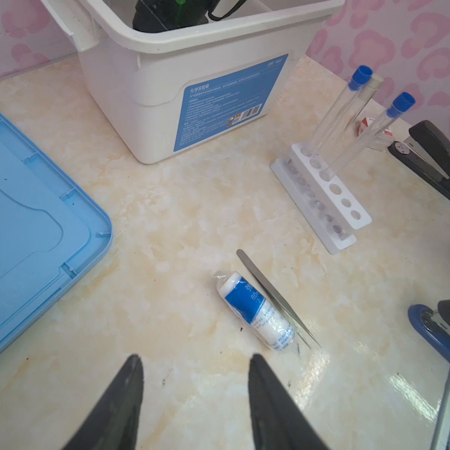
**Teleop check — nudging the hand 110 mm forward, would it still be short of the white bin near (177, 86)?
A: Yes B: No**
A

**How much should the hand move in the plane perpendicular to the gripper's axis to point right at the white bin near (177, 86)?
A: left: 14 mm and up: 89 mm B: left: 14 mm and down: 89 mm**
A

**Please report the distance between the fingertips and the blue-labelled white bottle near (244, 299).
A: 109 mm B: 65 mm C: 182 mm D: 305 mm**
C

